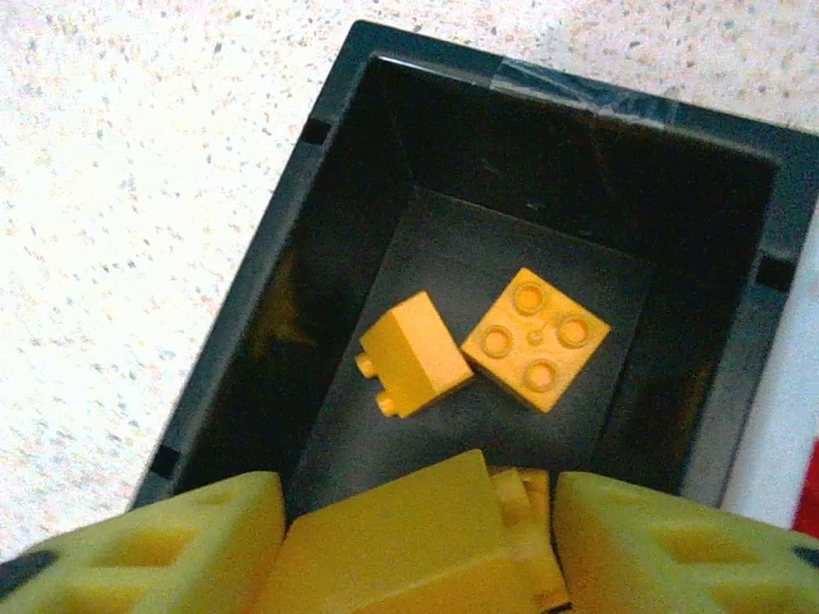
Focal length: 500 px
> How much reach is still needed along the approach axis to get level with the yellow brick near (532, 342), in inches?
2.3 in
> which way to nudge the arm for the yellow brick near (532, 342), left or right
right
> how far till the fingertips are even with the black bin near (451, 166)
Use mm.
110 mm
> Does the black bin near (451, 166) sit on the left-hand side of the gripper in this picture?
no
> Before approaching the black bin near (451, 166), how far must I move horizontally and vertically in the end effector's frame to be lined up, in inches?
0.5 in to the right / 1.6 in up
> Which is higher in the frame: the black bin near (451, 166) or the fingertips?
the black bin near (451, 166)
